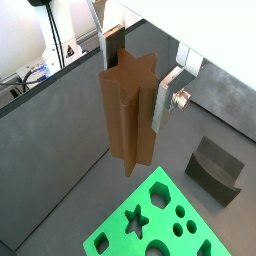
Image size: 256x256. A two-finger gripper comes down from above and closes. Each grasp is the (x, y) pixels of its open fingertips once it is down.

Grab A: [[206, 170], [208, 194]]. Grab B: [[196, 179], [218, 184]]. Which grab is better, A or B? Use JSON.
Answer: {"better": "A", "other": "slips"}

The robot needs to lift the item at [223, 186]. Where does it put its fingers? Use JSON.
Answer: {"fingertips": [[202, 189], [226, 182]]}

